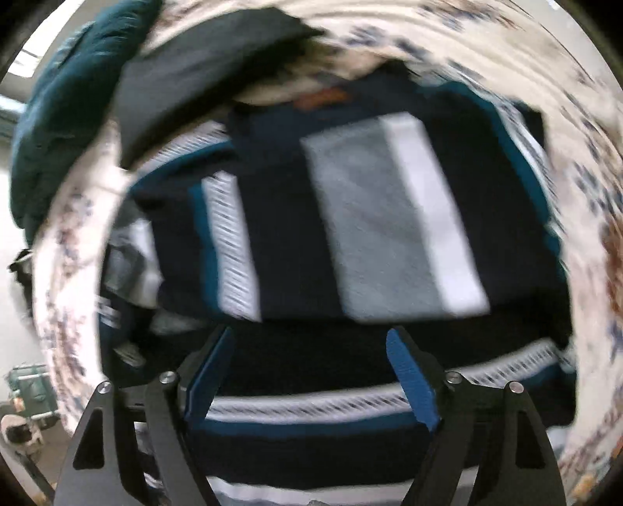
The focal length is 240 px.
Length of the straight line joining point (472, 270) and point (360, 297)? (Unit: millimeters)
Roughly 85 millimeters in a straight line.
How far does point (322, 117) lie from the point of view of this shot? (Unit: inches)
About 7.0 inches from the camera.
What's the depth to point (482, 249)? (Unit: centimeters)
14.0 centimeters, roughly.
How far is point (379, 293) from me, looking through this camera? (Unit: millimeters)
Maybe 164 millimeters.
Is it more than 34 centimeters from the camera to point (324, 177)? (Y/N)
N
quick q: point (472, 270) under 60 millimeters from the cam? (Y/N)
N
